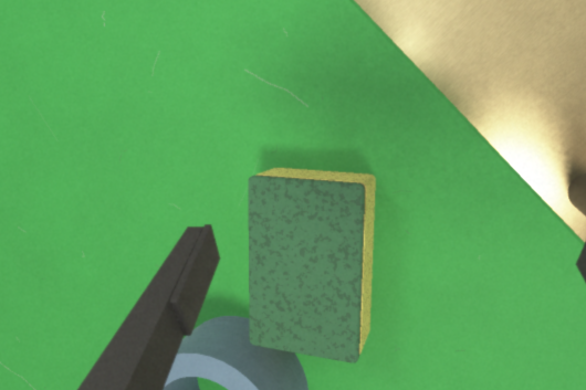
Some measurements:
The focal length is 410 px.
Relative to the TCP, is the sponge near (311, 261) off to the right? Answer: No.
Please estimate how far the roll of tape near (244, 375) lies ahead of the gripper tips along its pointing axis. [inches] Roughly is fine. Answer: Around 2 inches.
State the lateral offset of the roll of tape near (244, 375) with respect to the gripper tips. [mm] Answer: 80 millimeters to the left.
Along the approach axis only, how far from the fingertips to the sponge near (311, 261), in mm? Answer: Around 87 millimeters.
